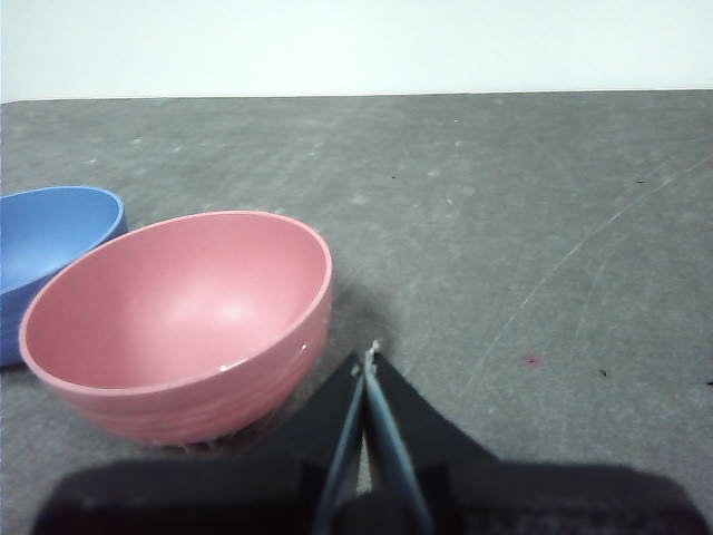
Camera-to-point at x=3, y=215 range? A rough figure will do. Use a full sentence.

The point at x=3, y=215 has a depth from the camera of 37 centimeters.

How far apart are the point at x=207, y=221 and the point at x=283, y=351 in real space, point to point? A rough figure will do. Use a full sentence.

The estimated distance from the point at x=283, y=351 to the point at x=207, y=221 is 13 centimeters.

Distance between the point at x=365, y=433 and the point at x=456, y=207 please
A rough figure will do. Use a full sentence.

The point at x=365, y=433 and the point at x=456, y=207 sit about 35 centimeters from each other.

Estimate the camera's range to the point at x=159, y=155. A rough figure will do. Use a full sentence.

The point at x=159, y=155 lies at roughly 62 centimeters from the camera.

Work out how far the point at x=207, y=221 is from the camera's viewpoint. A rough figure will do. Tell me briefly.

The depth of the point at x=207, y=221 is 31 centimeters.

